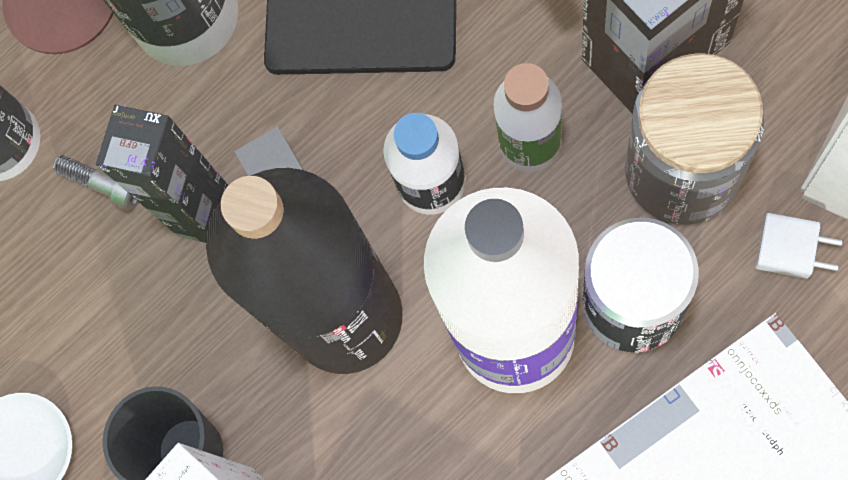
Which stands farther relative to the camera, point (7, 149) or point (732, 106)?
point (7, 149)

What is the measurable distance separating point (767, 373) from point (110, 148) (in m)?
0.470

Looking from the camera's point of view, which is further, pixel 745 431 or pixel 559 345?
pixel 745 431

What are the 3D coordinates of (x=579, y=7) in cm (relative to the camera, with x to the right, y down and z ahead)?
(12.2, -18.2, 102.5)

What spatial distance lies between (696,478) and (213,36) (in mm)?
494

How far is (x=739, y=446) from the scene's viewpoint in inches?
35.44

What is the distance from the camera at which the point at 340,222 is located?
74.6cm

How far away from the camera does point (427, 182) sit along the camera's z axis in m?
0.919

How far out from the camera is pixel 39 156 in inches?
40.98

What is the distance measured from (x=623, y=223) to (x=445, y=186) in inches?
5.55

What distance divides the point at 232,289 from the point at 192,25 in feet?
1.035

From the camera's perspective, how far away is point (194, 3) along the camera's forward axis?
96.7 centimetres

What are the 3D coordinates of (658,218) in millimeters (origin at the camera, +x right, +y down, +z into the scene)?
(174, -16, 970)

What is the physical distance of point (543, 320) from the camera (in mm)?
728

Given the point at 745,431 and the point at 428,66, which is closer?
the point at 745,431

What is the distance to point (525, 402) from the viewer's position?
95.3 centimetres

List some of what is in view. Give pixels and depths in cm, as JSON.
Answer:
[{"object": "box", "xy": [161, 170], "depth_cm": 84.4}]

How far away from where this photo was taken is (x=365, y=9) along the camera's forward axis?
1034 mm
